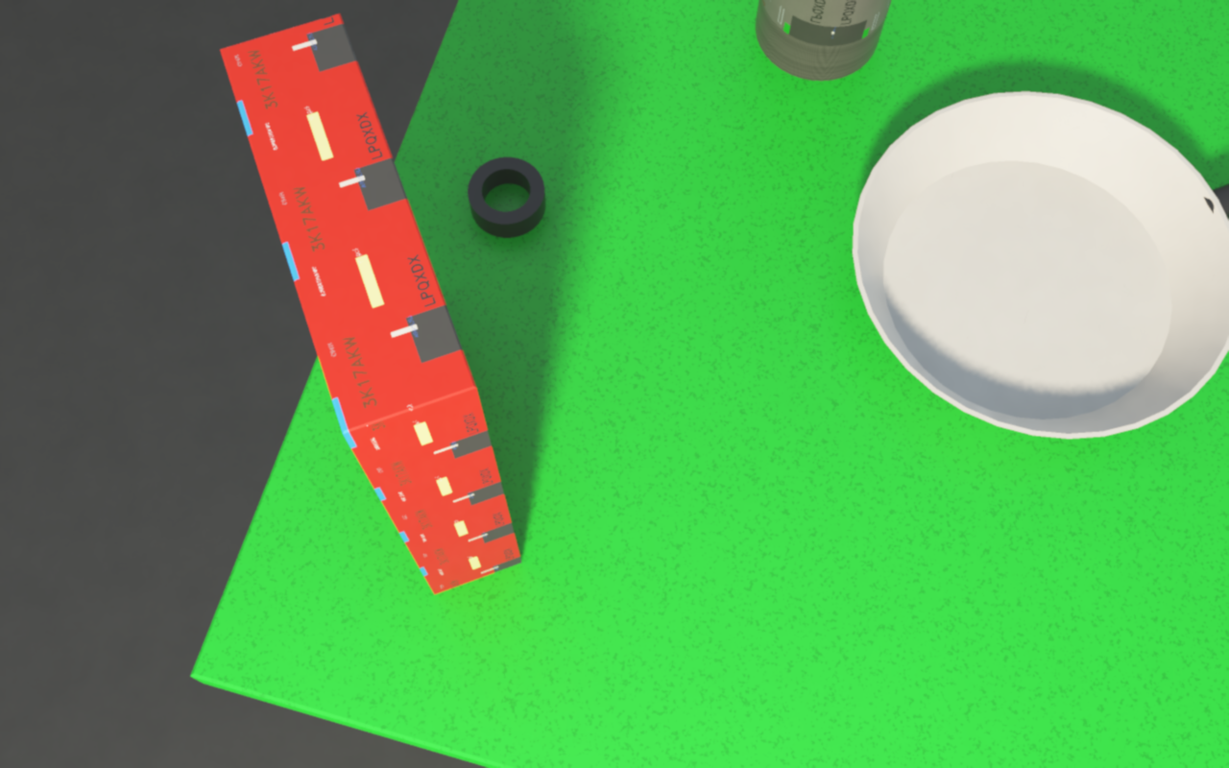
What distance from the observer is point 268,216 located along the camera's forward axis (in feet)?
6.11

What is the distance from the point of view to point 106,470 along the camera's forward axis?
172.2 cm

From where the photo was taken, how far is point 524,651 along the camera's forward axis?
0.76 metres

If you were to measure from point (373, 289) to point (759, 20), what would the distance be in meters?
0.47

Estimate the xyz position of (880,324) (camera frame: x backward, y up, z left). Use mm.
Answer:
(-794, 37, -162)

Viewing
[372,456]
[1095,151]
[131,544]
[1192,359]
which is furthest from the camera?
[131,544]

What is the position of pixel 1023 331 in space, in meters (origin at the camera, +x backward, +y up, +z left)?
(-0.834, 0.033, -0.261)

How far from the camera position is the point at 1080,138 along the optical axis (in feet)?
2.83

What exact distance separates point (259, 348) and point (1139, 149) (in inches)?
49.43

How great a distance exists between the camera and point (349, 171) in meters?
0.55

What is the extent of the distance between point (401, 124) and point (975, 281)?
4.088ft

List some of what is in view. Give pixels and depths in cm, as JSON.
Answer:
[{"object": "box", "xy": [373, 300], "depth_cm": 52.9}]

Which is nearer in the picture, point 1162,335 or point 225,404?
point 1162,335

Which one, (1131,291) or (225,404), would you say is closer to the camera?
(1131,291)

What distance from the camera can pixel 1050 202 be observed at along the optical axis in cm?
86.9

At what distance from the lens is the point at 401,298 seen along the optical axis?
0.53 meters

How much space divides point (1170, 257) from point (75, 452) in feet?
4.60

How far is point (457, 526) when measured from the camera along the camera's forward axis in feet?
2.20
